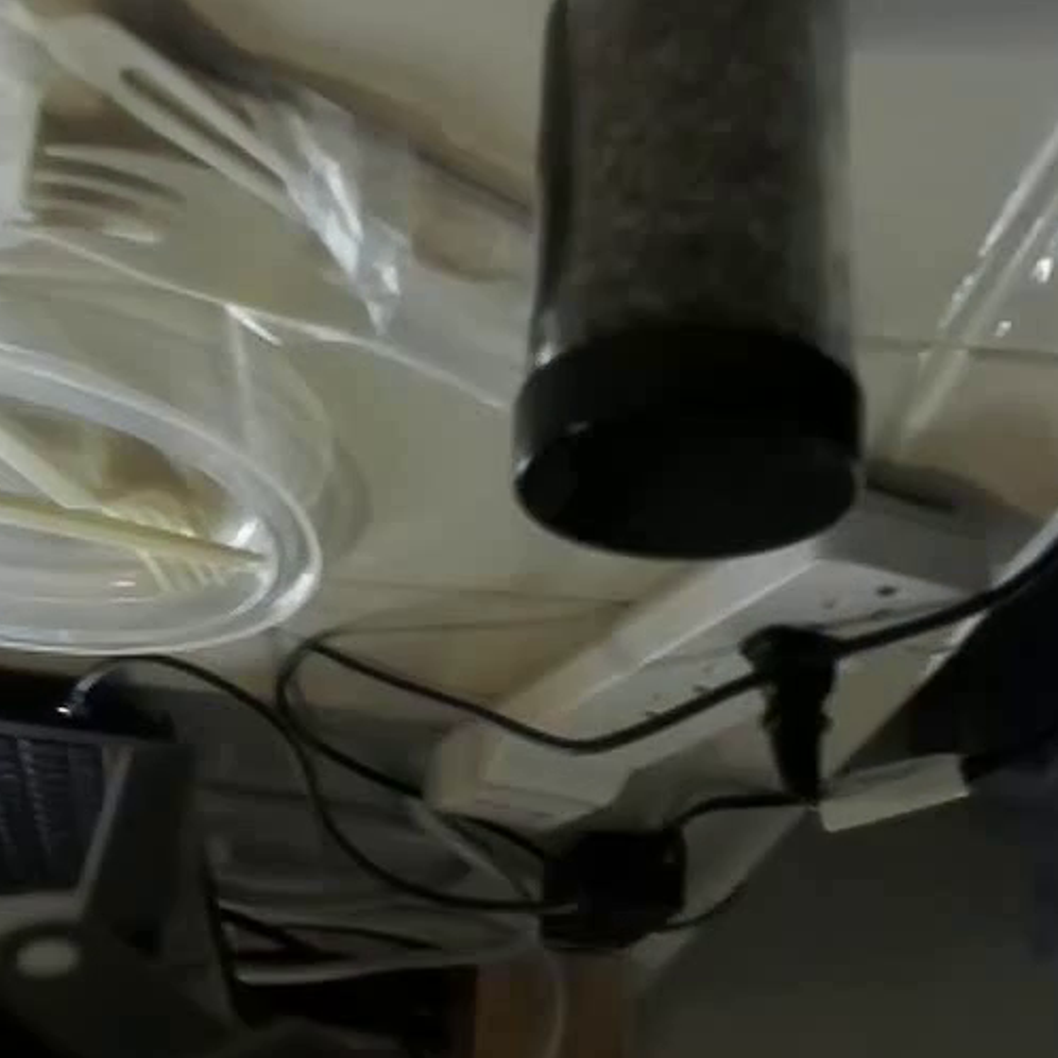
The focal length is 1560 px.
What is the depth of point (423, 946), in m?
0.851
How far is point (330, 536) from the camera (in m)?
0.432
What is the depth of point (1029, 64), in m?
0.245
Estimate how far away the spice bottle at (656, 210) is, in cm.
19.8
